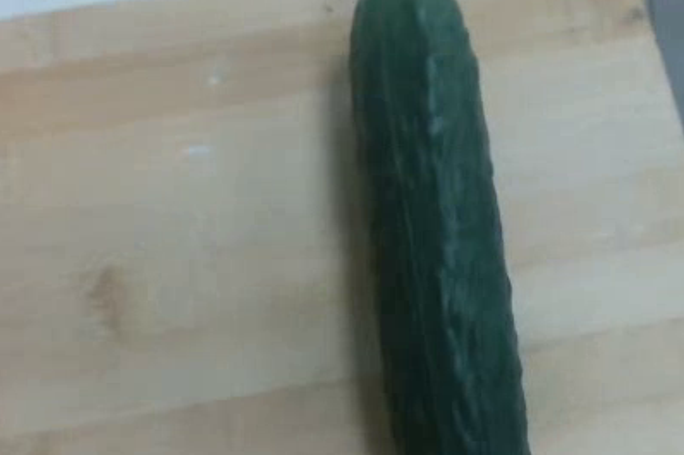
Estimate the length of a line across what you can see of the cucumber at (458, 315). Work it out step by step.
Real size: about 3.6 cm
Opposite edges: (381, 327), (510, 308)
Apparent size = sqrt((510 - 381)^2 + (327 - 308)^2) = 130 px
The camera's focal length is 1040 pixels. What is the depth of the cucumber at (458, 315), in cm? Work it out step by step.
Depth = focal length * real size / apparent size = 1040 * 3.6 / 130 = 28.8 cm
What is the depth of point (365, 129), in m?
0.302
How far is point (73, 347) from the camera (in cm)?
31.5
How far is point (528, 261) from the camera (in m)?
0.324
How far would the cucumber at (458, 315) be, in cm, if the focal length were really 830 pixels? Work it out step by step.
Depth = focal length * real size / apparent size = 830 * 3.6 / 130 = 23.0 cm
